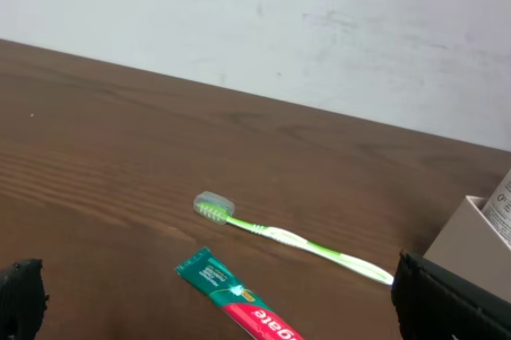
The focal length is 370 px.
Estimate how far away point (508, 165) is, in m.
0.562
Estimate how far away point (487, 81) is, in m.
0.556
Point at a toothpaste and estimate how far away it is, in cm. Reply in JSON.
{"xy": [202, 270], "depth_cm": 29.0}
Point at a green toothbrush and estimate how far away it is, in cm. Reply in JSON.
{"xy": [213, 206], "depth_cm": 35.4}
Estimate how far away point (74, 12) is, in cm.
60.1
